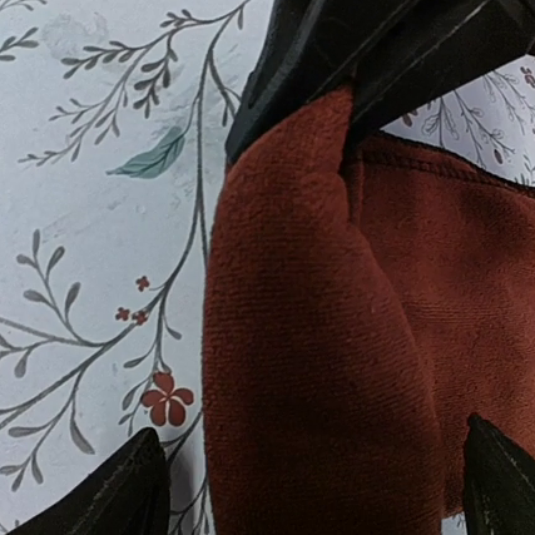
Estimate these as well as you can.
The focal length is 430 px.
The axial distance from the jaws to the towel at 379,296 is 1 centimeter.
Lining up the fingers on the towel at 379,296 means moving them 1 centimeter to the right and 4 centimeters up.
